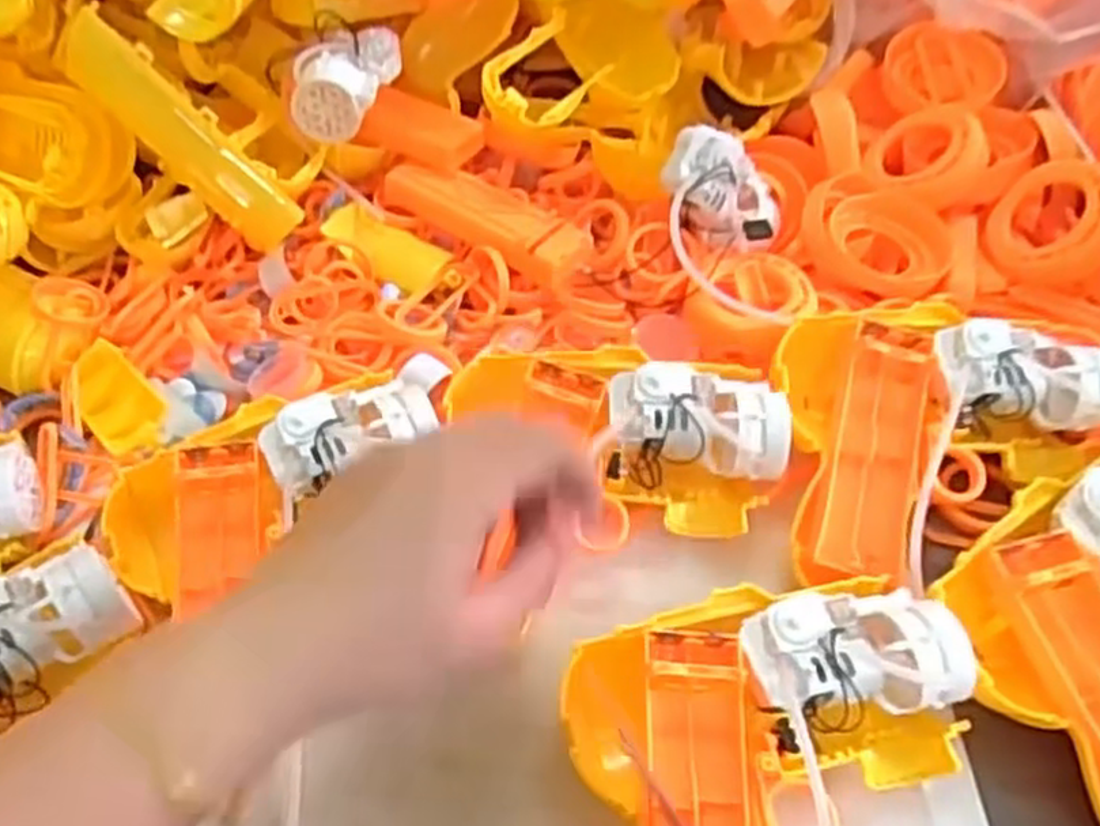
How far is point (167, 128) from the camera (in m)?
0.415
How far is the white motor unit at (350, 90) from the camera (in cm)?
46.3
